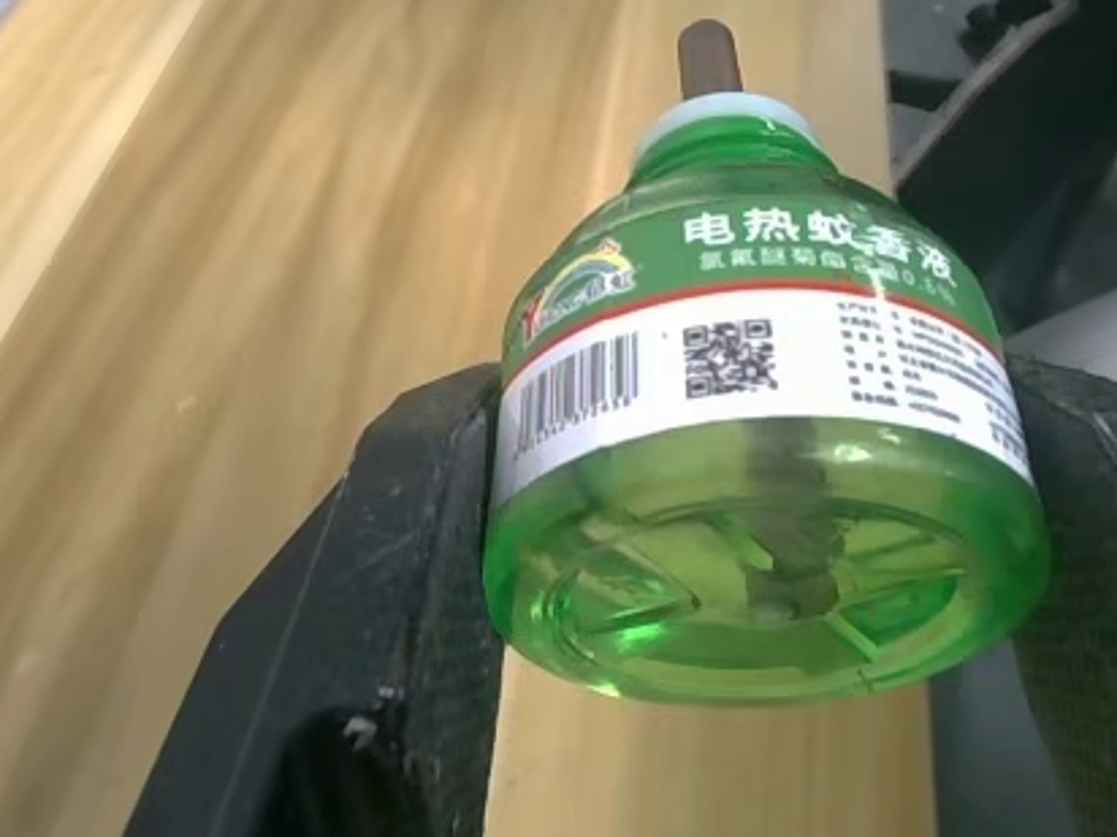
To fit around the green bottle at (763, 448), the fingers should spread 5 cm.
